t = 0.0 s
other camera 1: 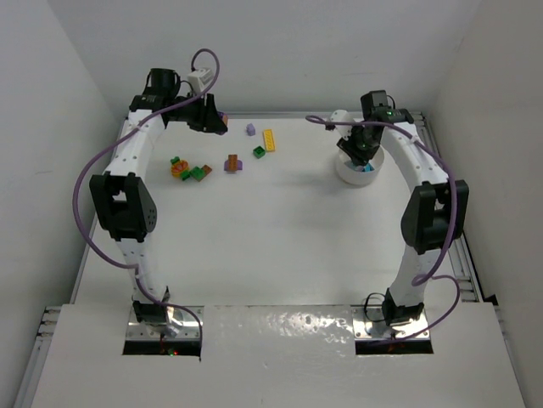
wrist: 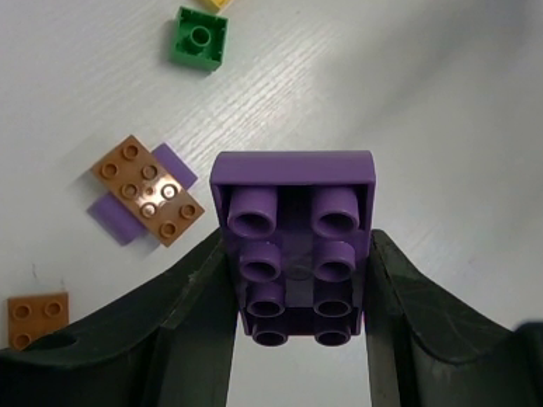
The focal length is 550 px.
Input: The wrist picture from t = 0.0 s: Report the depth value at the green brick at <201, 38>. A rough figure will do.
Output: 358 mm.
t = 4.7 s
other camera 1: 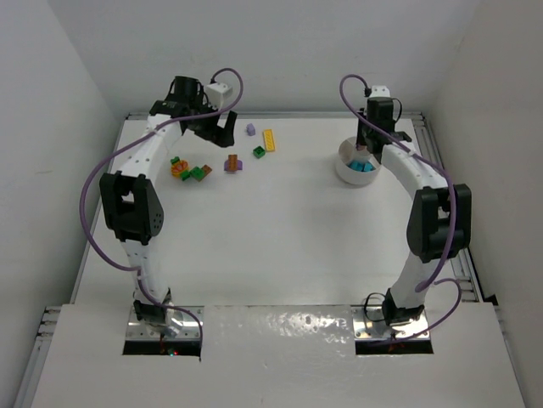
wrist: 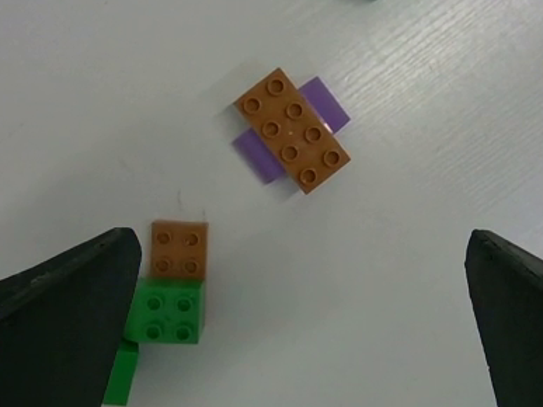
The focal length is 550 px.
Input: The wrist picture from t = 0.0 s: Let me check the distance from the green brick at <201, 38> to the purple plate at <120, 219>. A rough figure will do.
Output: 127 mm.
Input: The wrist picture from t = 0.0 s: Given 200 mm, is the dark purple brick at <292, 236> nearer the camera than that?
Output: Yes.
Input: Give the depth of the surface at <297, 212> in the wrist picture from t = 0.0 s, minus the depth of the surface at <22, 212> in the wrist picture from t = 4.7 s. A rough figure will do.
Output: -216 mm.
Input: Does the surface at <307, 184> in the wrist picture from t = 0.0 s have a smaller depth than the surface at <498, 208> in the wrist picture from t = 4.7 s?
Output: Yes.
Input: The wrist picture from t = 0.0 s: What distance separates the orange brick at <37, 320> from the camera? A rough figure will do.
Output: 325 mm.
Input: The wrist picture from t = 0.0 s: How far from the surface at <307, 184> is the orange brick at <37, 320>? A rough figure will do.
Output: 271 mm.
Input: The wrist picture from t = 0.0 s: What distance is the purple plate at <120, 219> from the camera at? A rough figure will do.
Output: 338 mm.
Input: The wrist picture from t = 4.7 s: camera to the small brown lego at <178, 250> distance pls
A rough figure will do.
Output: 323 mm.
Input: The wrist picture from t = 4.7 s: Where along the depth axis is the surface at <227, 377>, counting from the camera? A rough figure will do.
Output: 344 mm.
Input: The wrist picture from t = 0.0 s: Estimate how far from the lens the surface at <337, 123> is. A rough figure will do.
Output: 400 mm.
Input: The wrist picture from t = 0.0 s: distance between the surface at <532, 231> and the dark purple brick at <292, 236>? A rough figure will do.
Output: 407 mm.
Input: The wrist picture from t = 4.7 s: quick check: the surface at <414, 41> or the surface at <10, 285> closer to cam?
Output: The surface at <10, 285>.
